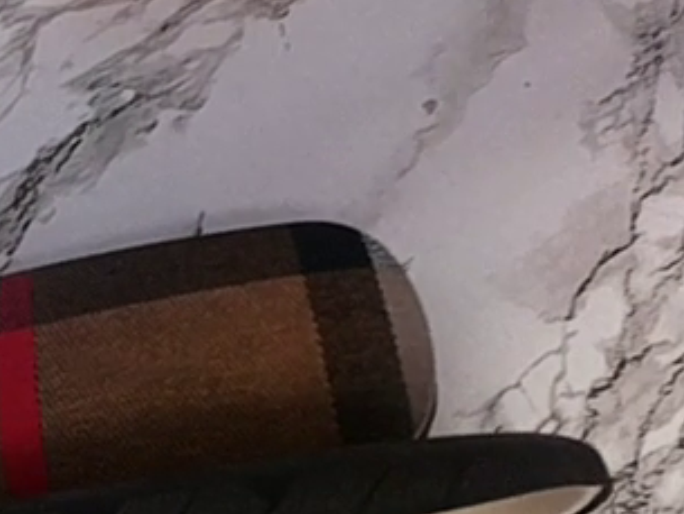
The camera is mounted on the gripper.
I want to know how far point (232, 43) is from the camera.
About 9.5 in
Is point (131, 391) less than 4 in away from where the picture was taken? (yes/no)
No
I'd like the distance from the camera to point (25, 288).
About 6.3 in
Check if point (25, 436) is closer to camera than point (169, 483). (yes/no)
No
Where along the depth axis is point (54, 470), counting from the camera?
About 5.5 in
